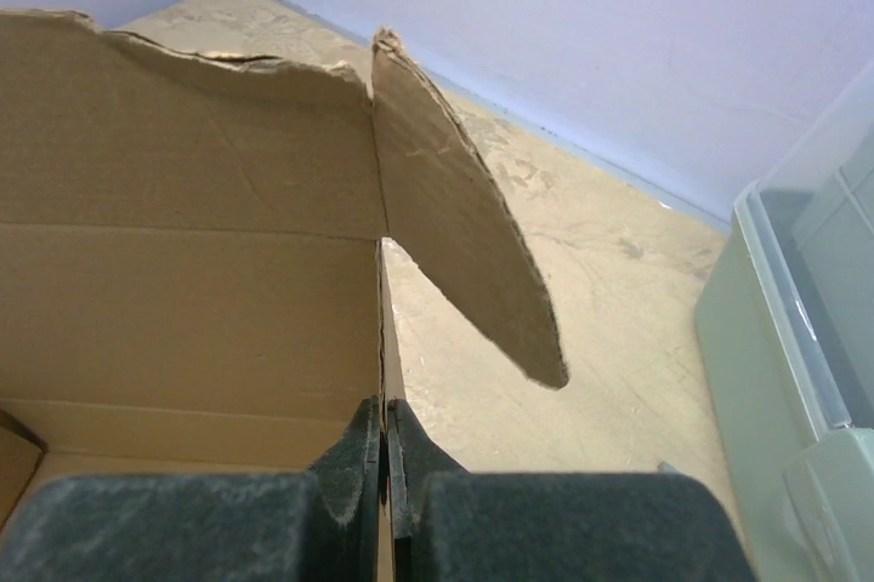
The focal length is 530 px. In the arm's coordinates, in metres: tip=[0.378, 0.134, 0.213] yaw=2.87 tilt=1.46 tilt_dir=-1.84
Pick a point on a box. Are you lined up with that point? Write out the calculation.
Box: pixel (141, 197)
Where the gripper would land, going straight down: (399, 546)
Error right in the image ≈ -0.054 m
Error up in the image ≈ 0.022 m
Image right, in the arm's axes = (cos(yaw), sin(yaw)) = (cos(2.87), sin(2.87)) = (-0.963, 0.268)
Image up, in the arm's axes = (-sin(yaw), cos(yaw)) = (-0.268, -0.963)
Move = error right × image right + error up × image up = -0.054 × (-0.963, 0.268) + 0.022 × (-0.268, -0.963) = (0.046, -0.036) m
New position = tip + move = (0.378, 0.134) + (0.046, -0.036) = (0.424, 0.098) m
Length of the move = √(0.046² + (-0.036)²) = 0.058 m
Lined up (within 0.02 m)? 0.058 ≥ 0.02, so no
